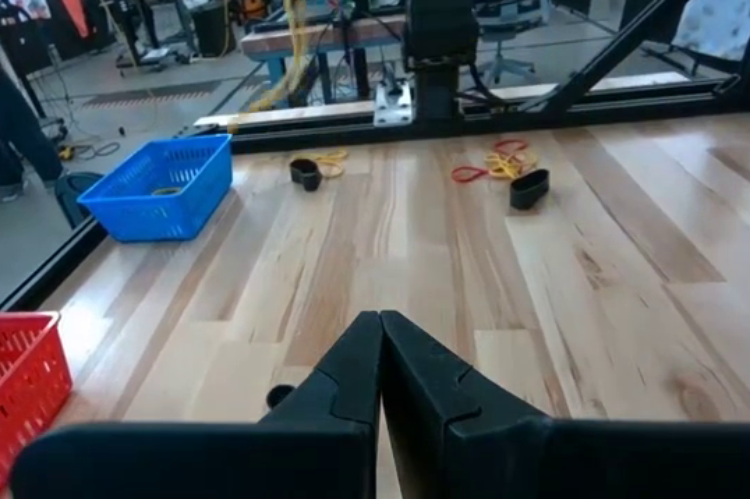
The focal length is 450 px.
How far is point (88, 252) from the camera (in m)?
0.455
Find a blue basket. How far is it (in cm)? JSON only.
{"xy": [186, 165], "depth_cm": 55.1}
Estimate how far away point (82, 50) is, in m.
5.294
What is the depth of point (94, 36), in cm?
543.1
